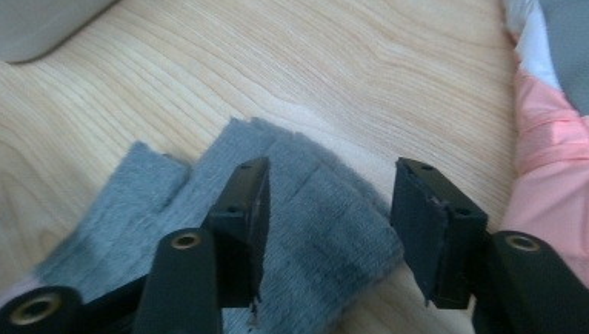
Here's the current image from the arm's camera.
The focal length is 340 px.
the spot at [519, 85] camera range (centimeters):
14
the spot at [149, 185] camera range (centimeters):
14
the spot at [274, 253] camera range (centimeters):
10
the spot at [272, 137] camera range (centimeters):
15
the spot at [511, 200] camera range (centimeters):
11
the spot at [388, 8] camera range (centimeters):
19
